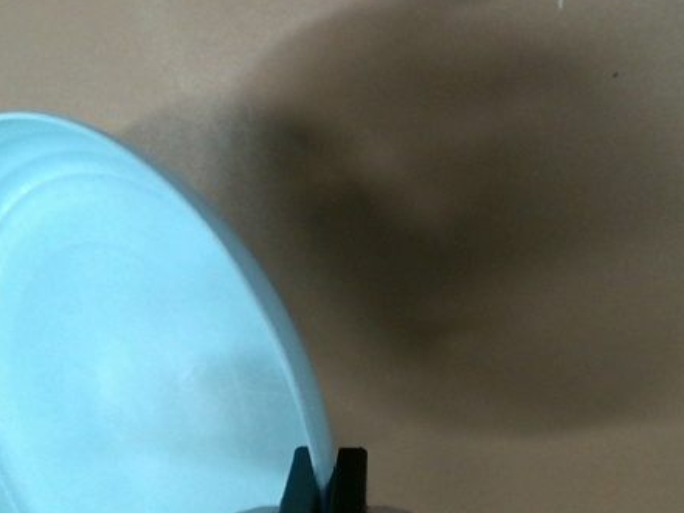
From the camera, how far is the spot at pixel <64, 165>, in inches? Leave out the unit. 7.4
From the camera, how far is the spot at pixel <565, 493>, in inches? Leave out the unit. 11.0
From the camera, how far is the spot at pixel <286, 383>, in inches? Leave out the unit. 6.9
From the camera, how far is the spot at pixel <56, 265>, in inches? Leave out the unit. 8.3
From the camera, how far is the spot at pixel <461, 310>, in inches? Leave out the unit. 10.3
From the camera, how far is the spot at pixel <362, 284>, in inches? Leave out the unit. 10.9
